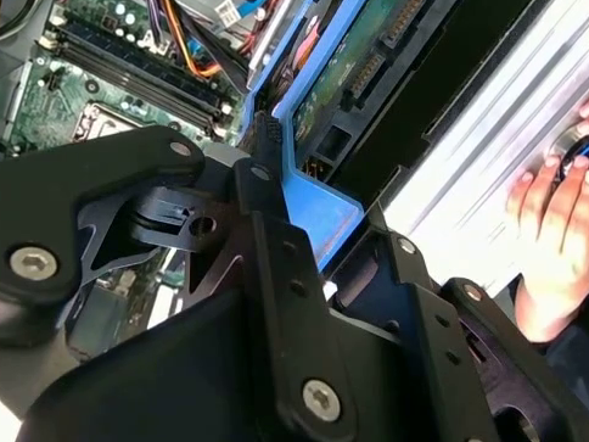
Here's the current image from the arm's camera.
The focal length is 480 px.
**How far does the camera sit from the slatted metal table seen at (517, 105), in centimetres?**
43.1 centimetres.

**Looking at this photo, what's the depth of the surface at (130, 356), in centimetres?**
6.4 centimetres.

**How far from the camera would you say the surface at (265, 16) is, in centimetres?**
30.6 centimetres.

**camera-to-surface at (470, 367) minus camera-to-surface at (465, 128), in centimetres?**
-35.3 centimetres.

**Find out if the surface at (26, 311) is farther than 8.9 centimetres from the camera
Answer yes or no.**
No.

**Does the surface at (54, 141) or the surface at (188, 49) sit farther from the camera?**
The surface at (54, 141).

